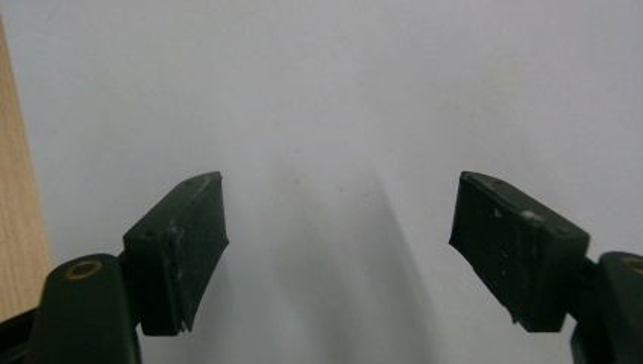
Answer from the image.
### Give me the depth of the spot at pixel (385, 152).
Estimated at 14.2 cm.

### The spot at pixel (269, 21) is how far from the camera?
Close to 15.6 cm.

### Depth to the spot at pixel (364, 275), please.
Around 12.6 cm.

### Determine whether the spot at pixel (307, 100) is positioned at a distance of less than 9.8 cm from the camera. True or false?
false

